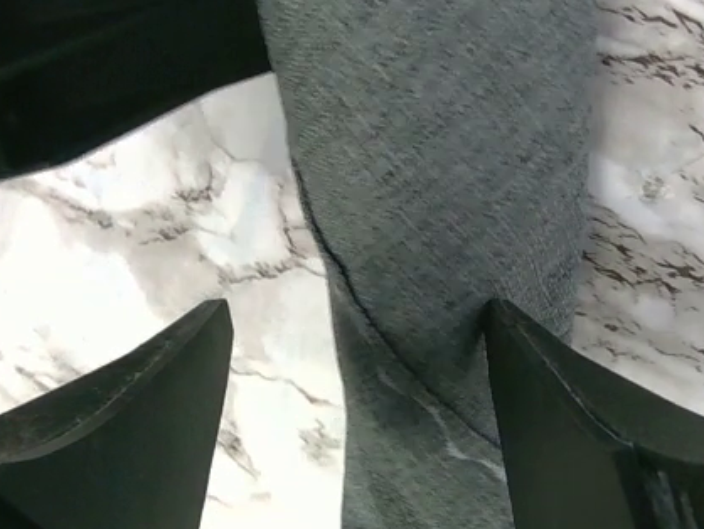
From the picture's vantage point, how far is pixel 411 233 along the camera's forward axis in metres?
0.141

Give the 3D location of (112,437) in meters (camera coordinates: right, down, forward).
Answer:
(-0.031, 0.022, 0.088)

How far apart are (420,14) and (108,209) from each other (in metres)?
0.157

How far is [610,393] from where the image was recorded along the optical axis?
0.297ft

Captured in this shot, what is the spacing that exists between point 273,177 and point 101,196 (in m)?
0.077

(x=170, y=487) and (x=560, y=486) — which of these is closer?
(x=560, y=486)

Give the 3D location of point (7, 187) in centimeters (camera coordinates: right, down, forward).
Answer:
(-13.6, -3.0, 26.4)

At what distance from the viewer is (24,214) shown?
0.872 ft

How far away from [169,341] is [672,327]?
0.118 meters

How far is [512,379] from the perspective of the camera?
4.76 inches

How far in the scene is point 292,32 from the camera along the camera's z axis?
0.427 feet

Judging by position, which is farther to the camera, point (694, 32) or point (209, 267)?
point (209, 267)

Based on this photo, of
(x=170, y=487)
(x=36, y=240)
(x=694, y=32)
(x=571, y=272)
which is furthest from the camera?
(x=36, y=240)

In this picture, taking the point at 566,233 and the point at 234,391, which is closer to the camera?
the point at 566,233

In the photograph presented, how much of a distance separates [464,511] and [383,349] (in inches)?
1.92

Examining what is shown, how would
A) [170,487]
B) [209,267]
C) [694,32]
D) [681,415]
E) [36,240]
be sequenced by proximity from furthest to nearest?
[36,240]
[209,267]
[694,32]
[170,487]
[681,415]

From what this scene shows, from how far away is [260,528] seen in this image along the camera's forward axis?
0.268m

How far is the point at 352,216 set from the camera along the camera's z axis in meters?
0.142

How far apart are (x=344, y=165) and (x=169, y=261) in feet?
0.387

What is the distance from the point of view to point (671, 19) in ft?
0.441

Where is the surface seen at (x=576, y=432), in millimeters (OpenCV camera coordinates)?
(27, 20, 80)

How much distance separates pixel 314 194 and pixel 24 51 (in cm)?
6.2

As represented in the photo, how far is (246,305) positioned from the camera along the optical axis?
0.740 ft
